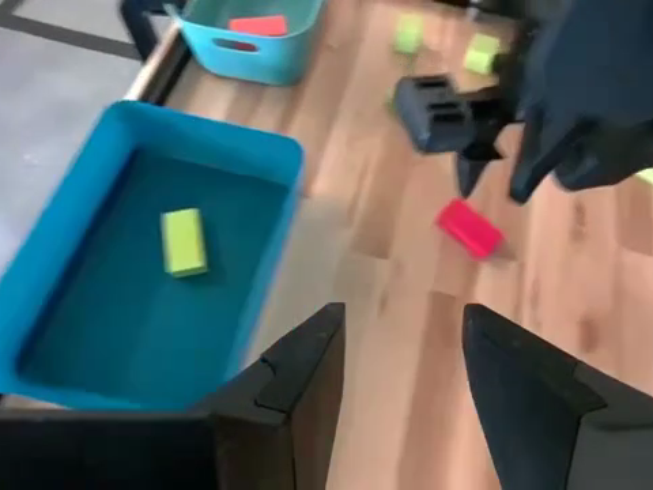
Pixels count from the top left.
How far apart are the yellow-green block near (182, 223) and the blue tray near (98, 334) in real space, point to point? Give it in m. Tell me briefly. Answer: The distance from the yellow-green block near (182, 223) to the blue tray near (98, 334) is 0.117 meters.
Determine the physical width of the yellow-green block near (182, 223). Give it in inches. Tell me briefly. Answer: Measured across, the yellow-green block near (182, 223) comes to 1.4 inches.
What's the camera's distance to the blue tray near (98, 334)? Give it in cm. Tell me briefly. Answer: From where the picture was taken, the blue tray near (98, 334) is about 37.4 centimeters away.
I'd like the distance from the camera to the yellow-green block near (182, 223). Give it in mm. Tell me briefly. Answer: The distance between the lens and the yellow-green block near (182, 223) is 404 millimeters.
